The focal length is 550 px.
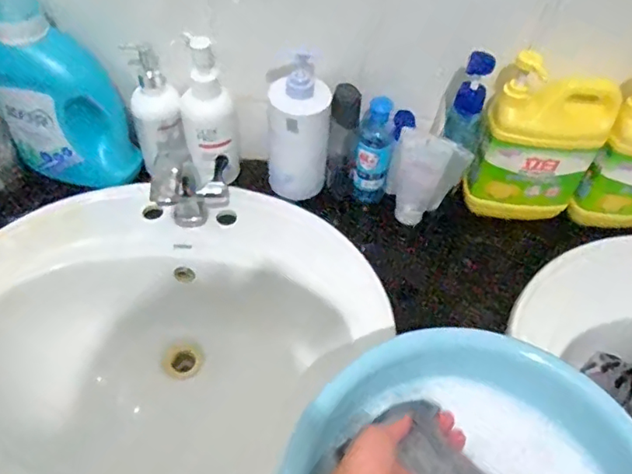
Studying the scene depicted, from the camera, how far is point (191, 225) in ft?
2.449

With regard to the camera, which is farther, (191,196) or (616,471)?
(191,196)

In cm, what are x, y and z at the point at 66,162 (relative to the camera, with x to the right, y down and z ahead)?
(-34.2, -10.3, 75.4)

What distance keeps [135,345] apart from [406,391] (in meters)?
0.403

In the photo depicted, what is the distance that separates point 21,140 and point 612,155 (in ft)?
2.522

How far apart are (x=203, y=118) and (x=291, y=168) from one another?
13.4 centimetres

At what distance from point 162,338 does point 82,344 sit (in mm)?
104

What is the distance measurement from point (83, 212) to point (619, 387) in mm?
747

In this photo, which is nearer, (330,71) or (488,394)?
(488,394)

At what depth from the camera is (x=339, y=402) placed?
51.2 centimetres

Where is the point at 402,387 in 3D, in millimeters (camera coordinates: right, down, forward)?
(86, 149, 541)

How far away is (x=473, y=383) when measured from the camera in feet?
1.779

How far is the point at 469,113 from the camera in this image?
2.216 ft

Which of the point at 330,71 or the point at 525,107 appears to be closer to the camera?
the point at 525,107

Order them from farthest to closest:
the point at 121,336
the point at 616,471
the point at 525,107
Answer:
the point at 121,336, the point at 525,107, the point at 616,471

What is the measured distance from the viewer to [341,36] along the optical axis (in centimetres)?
77.9

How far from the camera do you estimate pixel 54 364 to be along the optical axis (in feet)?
2.333

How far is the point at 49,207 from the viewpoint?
73.8 centimetres

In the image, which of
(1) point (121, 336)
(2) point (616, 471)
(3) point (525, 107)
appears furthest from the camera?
(1) point (121, 336)

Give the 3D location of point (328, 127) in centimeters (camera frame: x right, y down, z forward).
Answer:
(1.7, -14.6, 72.4)

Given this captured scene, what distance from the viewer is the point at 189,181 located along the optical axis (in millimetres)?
715

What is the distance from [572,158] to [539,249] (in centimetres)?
19.7

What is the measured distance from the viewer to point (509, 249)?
853 millimetres
